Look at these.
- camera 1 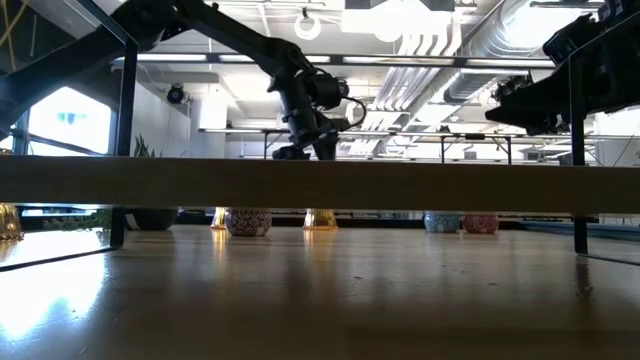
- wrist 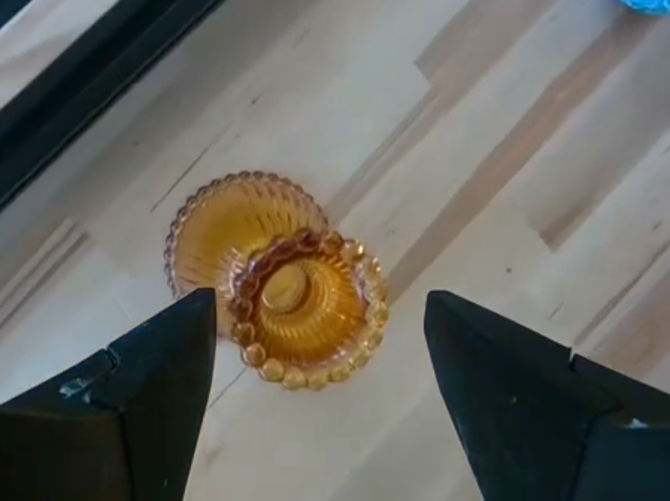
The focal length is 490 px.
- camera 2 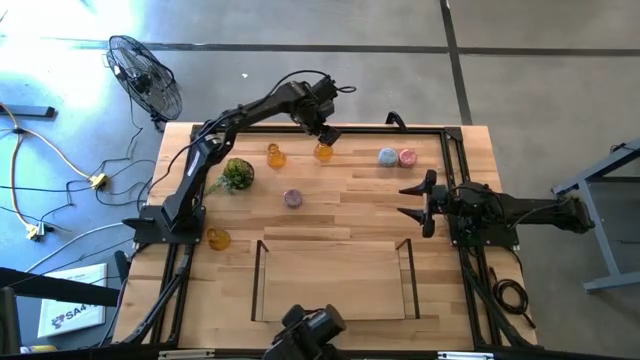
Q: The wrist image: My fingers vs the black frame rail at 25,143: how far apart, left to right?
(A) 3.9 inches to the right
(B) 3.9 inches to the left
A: (B) 3.9 inches to the left
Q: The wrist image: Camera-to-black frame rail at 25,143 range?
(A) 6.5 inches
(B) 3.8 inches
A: (A) 6.5 inches
